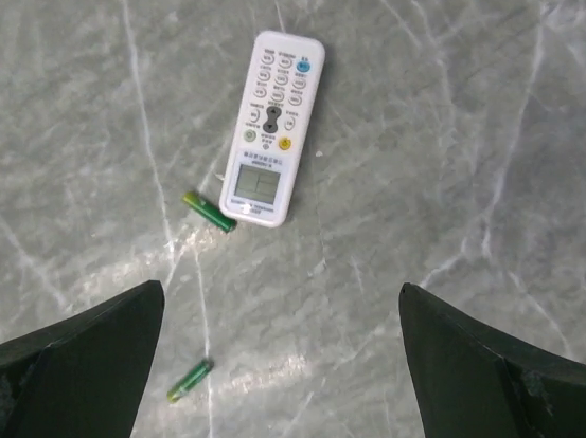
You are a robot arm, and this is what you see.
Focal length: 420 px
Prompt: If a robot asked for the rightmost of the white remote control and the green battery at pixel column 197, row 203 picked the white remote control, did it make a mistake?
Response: no

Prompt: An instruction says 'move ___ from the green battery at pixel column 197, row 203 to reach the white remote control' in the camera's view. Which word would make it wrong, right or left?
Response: left

